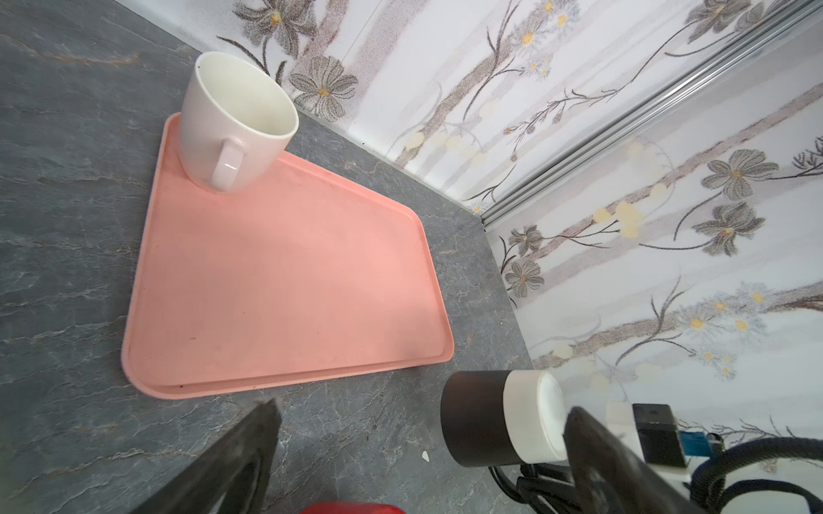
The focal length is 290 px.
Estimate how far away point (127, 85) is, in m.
0.277
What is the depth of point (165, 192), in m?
0.255
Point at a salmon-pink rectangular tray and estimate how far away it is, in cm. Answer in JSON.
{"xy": [287, 288], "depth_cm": 30.3}
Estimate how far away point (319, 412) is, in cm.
27.6
